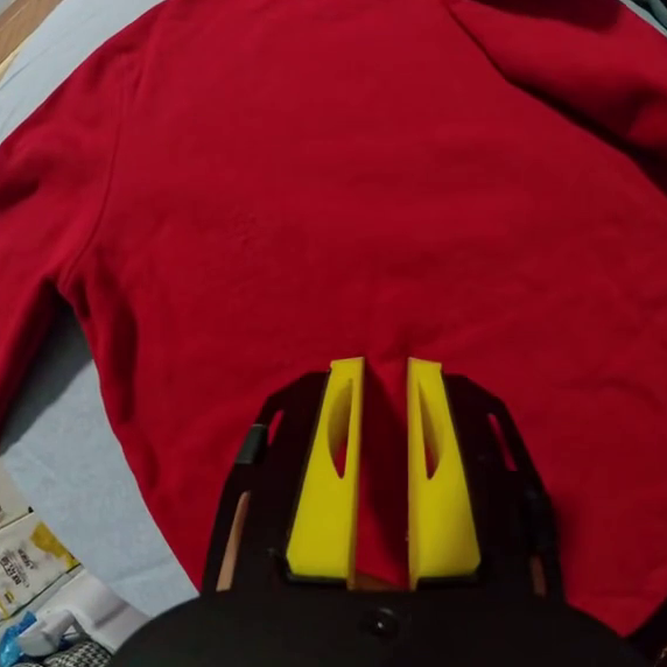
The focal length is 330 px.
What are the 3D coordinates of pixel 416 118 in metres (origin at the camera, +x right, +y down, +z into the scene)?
(0.046, -0.132, 0.173)

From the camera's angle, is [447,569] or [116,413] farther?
[116,413]

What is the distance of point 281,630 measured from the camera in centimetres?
4.1

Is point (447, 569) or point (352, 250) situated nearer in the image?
point (447, 569)

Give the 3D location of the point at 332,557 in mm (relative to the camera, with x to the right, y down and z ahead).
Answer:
(-1, 46, 58)

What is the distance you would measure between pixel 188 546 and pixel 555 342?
0.25 m

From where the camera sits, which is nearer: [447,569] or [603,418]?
[447,569]

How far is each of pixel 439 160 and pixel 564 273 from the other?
0.10m

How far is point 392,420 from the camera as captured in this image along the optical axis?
0.535 ft

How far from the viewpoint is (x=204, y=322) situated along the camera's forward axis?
6.83 inches

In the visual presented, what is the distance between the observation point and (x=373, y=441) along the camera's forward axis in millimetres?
163

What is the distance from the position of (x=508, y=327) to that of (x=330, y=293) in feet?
0.32

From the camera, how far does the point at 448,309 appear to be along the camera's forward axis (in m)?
0.17

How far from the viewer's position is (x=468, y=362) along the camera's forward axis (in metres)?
0.16

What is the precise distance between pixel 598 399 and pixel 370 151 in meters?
0.20

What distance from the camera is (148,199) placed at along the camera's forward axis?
0.18 m

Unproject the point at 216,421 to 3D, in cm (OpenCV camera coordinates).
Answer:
(-6.5, 4.6, 16.9)

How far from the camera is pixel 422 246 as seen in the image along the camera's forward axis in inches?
6.62

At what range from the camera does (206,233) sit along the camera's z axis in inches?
6.95

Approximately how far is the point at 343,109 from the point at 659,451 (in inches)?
12.39

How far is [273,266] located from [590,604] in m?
0.33
